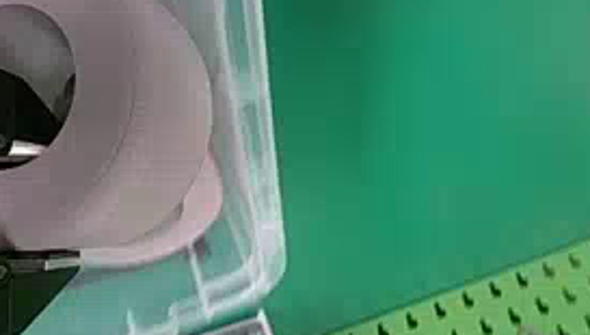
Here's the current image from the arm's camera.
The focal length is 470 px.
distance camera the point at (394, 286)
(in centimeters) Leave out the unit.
67.7
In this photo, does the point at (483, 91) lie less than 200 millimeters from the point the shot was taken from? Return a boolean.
false
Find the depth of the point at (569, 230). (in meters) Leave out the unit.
0.755
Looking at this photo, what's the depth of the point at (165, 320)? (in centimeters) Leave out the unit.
26.0
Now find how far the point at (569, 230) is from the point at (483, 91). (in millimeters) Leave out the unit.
442
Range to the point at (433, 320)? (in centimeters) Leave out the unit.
72.7
